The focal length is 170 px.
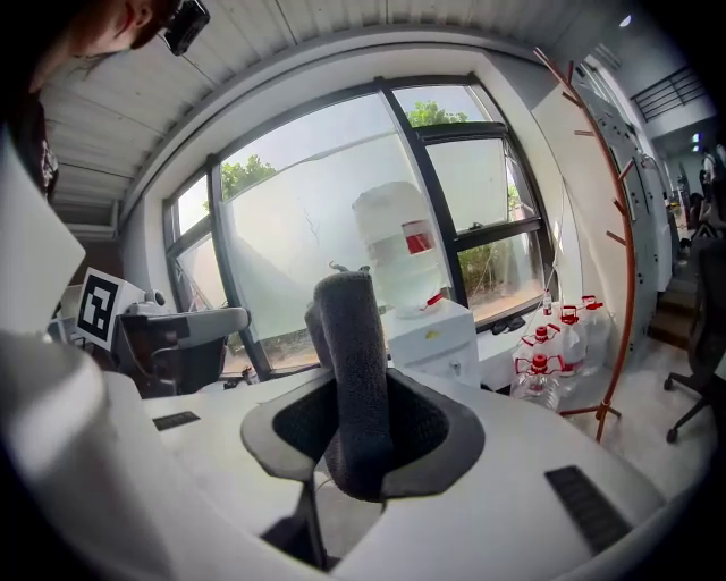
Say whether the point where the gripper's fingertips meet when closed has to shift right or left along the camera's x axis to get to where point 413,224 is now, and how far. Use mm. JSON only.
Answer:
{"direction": "right", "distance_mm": 166}

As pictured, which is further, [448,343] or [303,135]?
[303,135]

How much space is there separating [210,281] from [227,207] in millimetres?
756

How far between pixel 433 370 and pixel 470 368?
5.73 inches

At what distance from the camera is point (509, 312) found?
3.660 ft

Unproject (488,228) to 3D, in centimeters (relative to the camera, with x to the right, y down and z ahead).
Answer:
(87.4, -40.7, 102.0)

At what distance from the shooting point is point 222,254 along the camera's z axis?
3.985 ft

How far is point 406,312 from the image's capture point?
60.9cm

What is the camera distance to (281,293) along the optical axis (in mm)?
1294

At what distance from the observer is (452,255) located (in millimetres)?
1041

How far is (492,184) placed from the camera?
1.011 m

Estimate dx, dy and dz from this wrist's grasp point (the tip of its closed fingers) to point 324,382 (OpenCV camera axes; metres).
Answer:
(-0.012, -0.004, -0.027)

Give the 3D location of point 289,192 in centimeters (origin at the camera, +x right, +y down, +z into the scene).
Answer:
(-56.9, -72.8, 117.3)

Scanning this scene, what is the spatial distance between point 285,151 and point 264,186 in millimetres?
337

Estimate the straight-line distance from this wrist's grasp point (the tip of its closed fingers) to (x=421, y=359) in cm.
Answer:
49.9

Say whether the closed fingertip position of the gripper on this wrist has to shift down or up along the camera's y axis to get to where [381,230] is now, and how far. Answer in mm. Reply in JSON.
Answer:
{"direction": "up", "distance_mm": 234}

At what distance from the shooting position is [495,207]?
104.4 centimetres

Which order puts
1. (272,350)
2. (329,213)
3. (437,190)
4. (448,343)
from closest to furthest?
(448,343), (437,190), (329,213), (272,350)

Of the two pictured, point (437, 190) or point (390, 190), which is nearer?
point (390, 190)

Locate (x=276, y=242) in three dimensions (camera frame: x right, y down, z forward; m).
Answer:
(-0.684, -0.347, 1.242)

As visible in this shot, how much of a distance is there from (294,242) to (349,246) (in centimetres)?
43.3

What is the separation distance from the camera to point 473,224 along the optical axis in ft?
3.567

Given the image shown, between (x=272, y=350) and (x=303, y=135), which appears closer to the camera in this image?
(x=303, y=135)

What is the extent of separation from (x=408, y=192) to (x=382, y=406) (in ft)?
1.962

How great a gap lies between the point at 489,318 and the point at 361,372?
1.479m

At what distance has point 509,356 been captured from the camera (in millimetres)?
830

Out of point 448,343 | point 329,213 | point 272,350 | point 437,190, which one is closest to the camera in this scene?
point 448,343
